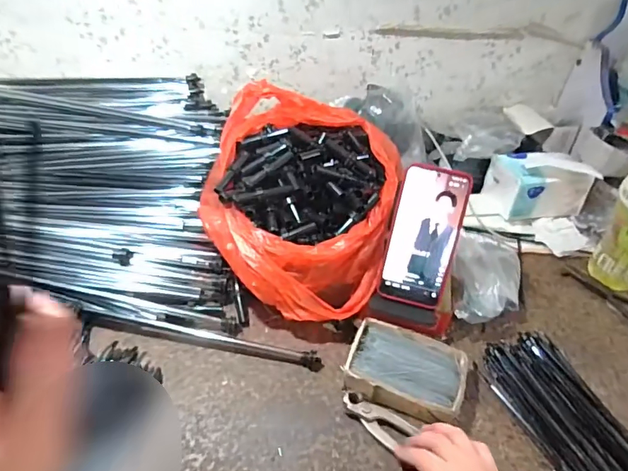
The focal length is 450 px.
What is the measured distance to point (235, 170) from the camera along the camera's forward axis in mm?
592

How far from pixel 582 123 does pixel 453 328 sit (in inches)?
19.53

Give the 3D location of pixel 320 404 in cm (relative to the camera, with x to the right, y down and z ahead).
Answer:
(0.7, 18.8, 50.4)

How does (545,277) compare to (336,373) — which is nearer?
(336,373)

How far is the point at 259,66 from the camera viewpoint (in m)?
0.770

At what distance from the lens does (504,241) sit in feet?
2.410

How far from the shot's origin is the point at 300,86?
2.618 ft

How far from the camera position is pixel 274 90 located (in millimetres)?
631

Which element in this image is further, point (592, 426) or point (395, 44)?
point (395, 44)

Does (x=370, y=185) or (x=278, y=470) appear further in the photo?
(x=370, y=185)

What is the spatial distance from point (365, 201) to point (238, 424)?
0.927 feet

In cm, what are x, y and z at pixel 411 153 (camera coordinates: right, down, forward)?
(16.5, -13.9, 75.8)

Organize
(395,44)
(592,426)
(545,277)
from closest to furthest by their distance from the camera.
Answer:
(592,426)
(545,277)
(395,44)

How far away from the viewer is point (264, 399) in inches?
19.85

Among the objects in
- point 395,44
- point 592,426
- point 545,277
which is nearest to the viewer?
point 592,426

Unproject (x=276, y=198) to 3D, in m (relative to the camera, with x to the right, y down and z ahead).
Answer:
(-0.048, -0.048, 0.587)

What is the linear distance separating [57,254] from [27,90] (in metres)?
0.329

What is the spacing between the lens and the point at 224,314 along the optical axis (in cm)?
59.1

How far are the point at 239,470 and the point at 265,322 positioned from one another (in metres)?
0.192

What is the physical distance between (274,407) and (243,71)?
0.550 metres

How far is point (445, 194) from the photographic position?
0.515m

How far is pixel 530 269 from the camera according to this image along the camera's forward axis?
70.2 centimetres

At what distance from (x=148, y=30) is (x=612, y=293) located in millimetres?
820
